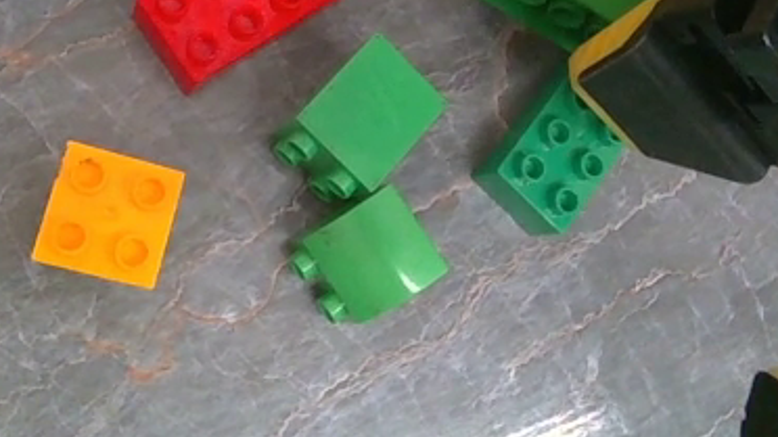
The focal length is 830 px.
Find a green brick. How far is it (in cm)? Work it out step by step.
Location: (358, 128)
Edges: (309, 179), (414, 71)
Span in the image = √((414 - 309)² + (179 - 71)²) = 151 px
True span ≈ 4.7 cm
Depth = focal length × true span / span in the image = 830 × 4.7 / 151 = 25.8 cm
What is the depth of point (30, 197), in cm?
24.2
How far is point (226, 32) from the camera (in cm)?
25.0
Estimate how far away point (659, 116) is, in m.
0.229
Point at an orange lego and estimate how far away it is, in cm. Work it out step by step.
Location: (111, 210)
Edges: (92, 274), (125, 157)
Span in the image = √((125 - 92)² + (274 - 157)²) = 122 px
True span ≈ 3.1 cm
Depth = focal length × true span / span in the image = 830 × 3.1 / 122 = 21.1 cm
